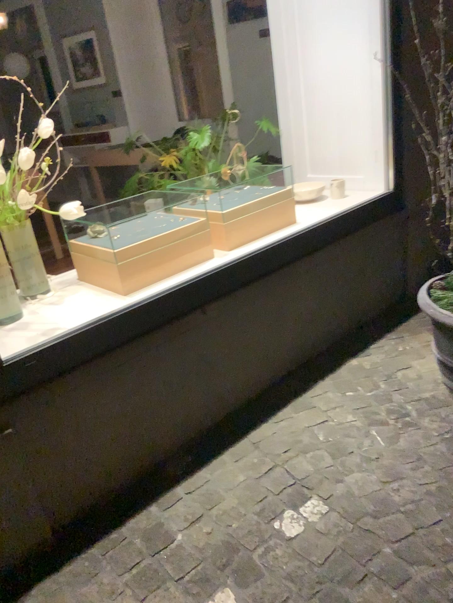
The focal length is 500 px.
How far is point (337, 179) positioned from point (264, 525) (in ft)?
6.79

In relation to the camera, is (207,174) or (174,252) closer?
(174,252)

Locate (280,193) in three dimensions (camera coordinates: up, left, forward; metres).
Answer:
(0.49, -0.27, 2.44)

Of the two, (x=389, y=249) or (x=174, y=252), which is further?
(x=389, y=249)

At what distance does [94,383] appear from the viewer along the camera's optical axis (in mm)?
1709

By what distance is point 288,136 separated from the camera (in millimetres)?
3180

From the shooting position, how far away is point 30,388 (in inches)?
61.1

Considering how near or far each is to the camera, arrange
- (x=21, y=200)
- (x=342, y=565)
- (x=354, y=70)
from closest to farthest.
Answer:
(x=342, y=565) → (x=21, y=200) → (x=354, y=70)

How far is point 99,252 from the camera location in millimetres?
1952

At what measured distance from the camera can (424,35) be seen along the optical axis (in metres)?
2.76

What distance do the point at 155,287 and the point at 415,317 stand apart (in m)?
1.58

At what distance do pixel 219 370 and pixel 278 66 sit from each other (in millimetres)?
1986

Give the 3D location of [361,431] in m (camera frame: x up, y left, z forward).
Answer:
(-0.55, -0.54, 2.02)

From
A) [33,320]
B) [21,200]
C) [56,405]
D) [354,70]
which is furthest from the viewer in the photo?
[354,70]

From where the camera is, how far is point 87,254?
200 cm

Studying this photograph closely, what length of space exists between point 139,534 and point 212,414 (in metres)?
0.61

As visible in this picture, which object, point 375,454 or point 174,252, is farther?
point 174,252

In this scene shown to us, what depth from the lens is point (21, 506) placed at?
157cm

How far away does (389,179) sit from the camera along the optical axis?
2.76 metres

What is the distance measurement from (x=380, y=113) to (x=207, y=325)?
154 cm

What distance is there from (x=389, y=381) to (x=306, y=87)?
70.3 inches

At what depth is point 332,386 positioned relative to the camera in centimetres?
231

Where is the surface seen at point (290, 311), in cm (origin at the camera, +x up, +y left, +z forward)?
(-8, -30, 236)
